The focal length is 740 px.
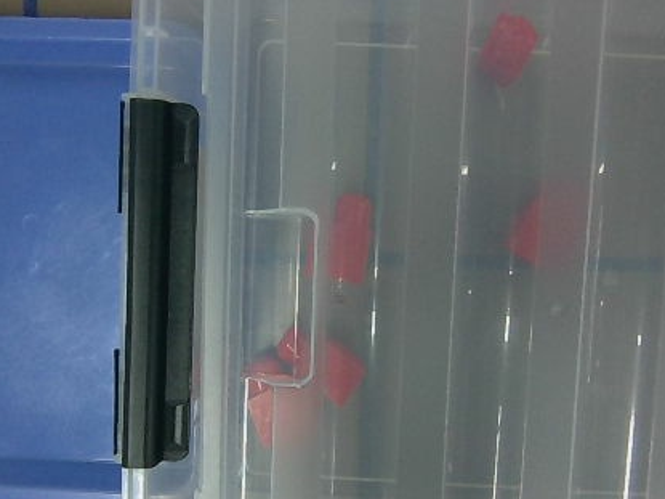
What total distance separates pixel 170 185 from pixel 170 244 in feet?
0.08

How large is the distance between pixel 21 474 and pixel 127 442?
0.27 meters

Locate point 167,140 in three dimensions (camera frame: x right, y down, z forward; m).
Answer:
(-0.066, -0.043, 0.294)

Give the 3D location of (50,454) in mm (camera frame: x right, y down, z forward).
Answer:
(-205, 149, 524)

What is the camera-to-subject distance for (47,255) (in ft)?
1.68

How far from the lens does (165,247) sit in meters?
0.29

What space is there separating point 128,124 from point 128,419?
0.12m

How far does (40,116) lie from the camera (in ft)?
1.66

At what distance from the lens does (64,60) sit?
0.50 m

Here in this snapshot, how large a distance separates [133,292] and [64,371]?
26.3 cm

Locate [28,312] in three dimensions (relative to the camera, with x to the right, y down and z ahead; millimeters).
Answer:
(-216, 44, 516)

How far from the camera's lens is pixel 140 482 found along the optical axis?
0.30 meters

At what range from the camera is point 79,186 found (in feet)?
1.68

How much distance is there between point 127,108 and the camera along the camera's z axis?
0.29 metres

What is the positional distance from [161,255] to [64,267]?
0.25 meters

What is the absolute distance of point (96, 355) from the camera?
518mm

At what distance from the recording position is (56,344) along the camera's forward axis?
0.52 meters
